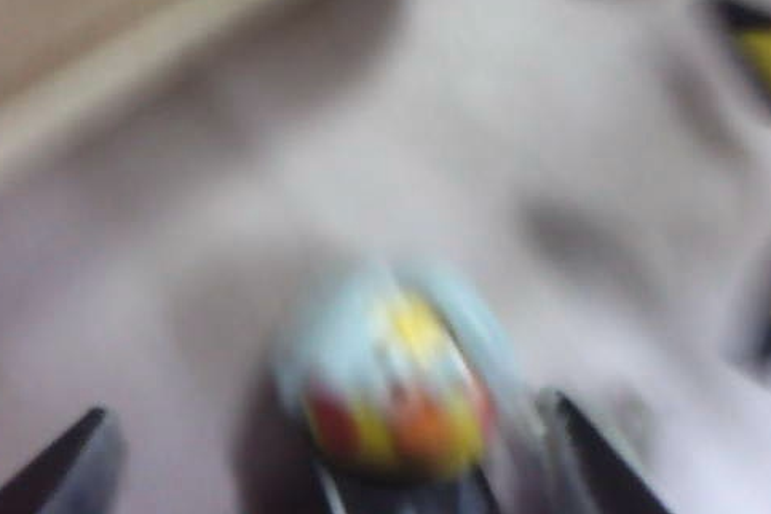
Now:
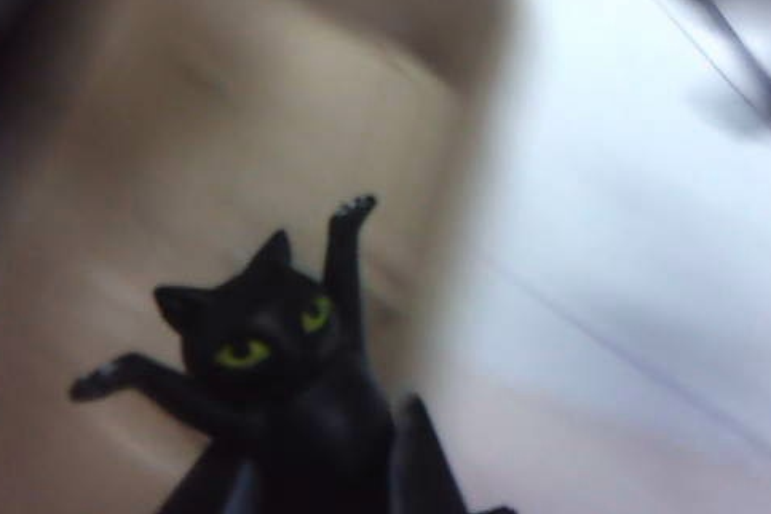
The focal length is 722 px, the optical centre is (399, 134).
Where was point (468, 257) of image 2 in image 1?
out of view
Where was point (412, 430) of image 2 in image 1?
on the gripper
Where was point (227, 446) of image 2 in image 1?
on the gripper
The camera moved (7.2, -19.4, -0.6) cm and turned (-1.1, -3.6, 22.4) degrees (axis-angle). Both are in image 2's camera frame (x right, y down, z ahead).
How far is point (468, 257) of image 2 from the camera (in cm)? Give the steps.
Match in image 1: out of view, so can't triangulate
Depth by eye ≈ 21.7 cm
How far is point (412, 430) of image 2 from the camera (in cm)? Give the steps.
Match in image 1: it moves with the camera, so can't triangulate
Depth by eye ≈ 8.8 cm
